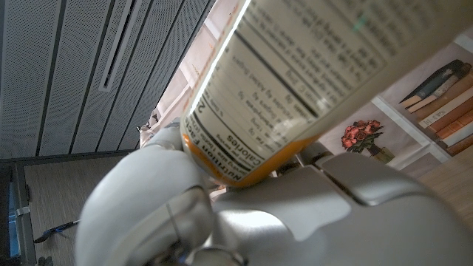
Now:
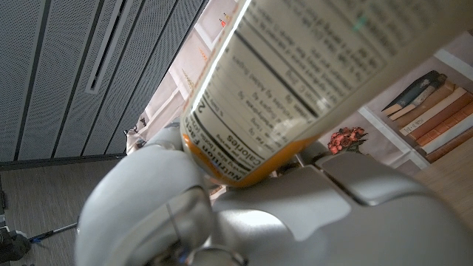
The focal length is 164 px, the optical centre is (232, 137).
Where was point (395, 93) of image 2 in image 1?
[413, 84]
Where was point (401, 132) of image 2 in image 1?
[420, 125]
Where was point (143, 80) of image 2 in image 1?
[152, 78]
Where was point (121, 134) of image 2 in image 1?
[134, 131]
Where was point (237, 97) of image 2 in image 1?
moved
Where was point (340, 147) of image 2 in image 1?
[354, 140]
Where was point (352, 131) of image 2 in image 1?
[368, 124]
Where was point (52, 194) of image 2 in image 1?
[70, 188]
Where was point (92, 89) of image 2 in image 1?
[105, 86]
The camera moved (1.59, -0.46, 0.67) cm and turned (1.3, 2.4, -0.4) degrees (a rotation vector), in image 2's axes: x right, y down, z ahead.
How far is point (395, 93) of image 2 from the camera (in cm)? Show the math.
In image 1: (413, 84)
Lens distortion: small
With the camera's turn undone = (413, 84) rotated by (-1.3, -2.4, 0.4) degrees = (398, 91)
Parallax in x = 398 - 395 = 3 px, too small to triangulate
Depth by eye ≈ 39.3 cm
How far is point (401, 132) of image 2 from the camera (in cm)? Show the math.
In image 1: (420, 125)
Lens distortion: small
With the camera's turn undone = (420, 125) rotated by (-1.3, -2.4, 0.4) degrees = (405, 130)
Parallax in x = 405 - 401 = 4 px, too small to triangulate
Depth by eye ≈ 38.4 cm
